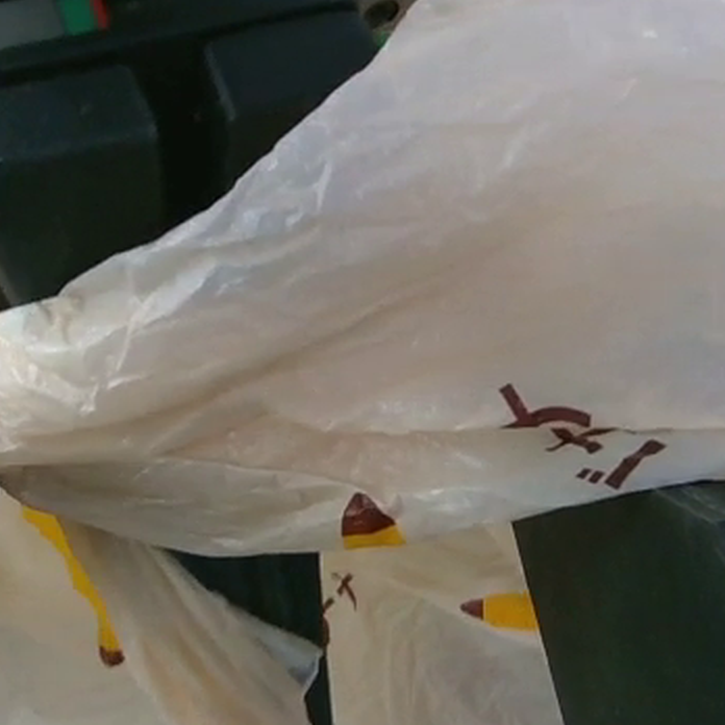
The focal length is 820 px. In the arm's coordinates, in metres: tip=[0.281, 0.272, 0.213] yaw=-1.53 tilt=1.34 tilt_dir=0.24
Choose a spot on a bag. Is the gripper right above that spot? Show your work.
Bag: pixel (603, 244)
Where the gripper would land: (245, 368)
Error right in the image: about 0.074 m
Error up in the image: about -0.006 m (as if seen from straight overhead; perspective puts the point's pixel above the landing spot)
Image right, in the arm's axes = (cos(yaw), sin(yaw)) = (cos(-1.53), sin(-1.53)) = (0.041, -0.999)
Image up, in the arm's axes = (-sin(yaw), cos(yaw)) = (0.999, 0.041)
Move = error right * image right + error up * image up = 0.074 * (0.041, -0.999) + (-0.006) * (0.999, 0.041) = (-0.003, -0.074) m
Goal = tip + move = (0.281, 0.272) + (-0.003, -0.074) = (0.278, 0.198) m
Distance to move = sqrt((-0.003)^2 + (-0.074)^2) = 0.074 m
Lined up (within 0.02 m)? 0.074 >= 0.02, so no
